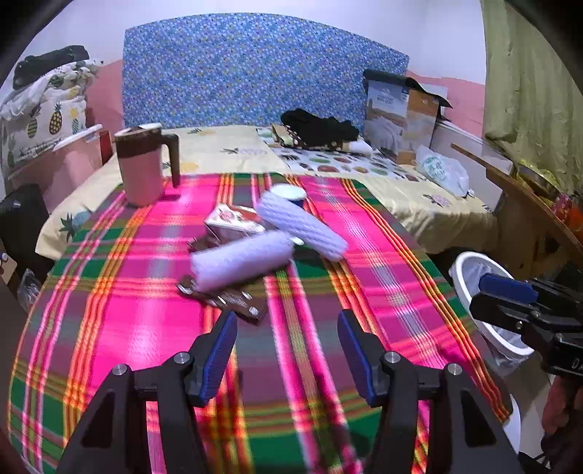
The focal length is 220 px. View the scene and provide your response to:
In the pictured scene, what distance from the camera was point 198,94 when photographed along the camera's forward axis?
997 mm

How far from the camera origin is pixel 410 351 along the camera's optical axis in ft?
0.604

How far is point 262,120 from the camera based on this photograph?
3.967 ft

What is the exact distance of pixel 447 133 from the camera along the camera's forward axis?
3.246 ft

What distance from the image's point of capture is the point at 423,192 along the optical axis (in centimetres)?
79.7

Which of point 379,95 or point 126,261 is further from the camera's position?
point 379,95

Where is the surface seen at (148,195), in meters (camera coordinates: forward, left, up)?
(0.315, 0.237, 0.102)

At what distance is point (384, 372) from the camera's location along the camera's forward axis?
0.229ft

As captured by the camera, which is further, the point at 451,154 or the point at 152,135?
the point at 451,154

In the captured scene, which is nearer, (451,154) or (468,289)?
(468,289)

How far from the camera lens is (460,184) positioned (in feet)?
2.766

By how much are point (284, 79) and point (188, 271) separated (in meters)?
1.363

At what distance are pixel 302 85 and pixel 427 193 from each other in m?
0.982

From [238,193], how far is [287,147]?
74.7 centimetres

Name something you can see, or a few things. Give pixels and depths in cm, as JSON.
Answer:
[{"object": "small carton", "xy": [230, 222], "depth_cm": 25.4}]

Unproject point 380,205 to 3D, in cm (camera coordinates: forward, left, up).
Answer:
(42.2, -18.5, 10.1)

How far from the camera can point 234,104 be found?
1.101m

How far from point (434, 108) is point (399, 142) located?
357mm
